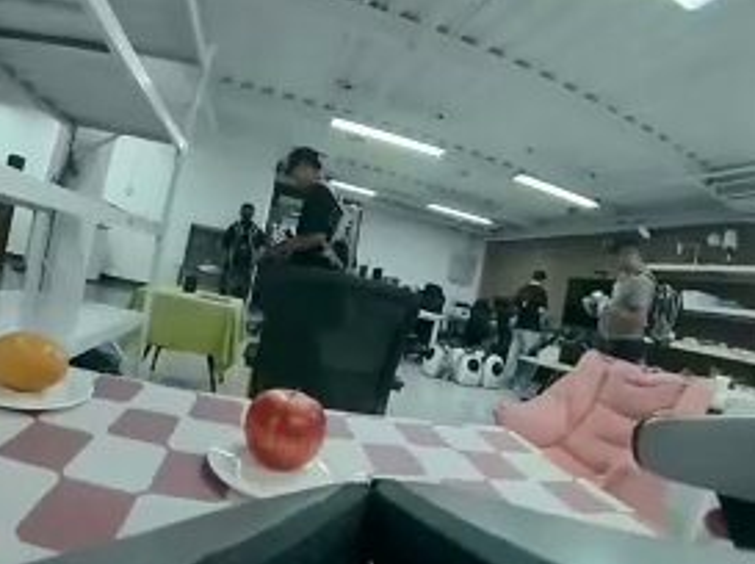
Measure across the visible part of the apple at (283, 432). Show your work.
True span ≈ 7.9 cm
Edges: (244, 432), (327, 432)
Span in the image = 327 - 244 = 83 px
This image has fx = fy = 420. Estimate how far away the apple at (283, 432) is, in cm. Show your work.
Distance from the camera = focal length * true span / span in the image = 420 * 7.9 / 83 = 40.0 cm
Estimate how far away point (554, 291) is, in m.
5.019
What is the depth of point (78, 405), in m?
0.398
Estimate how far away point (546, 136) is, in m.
4.043
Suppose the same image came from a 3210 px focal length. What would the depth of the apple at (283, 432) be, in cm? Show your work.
Distance from the camera = focal length * true span / span in the image = 3210 * 7.9 / 83 = 305.5 cm
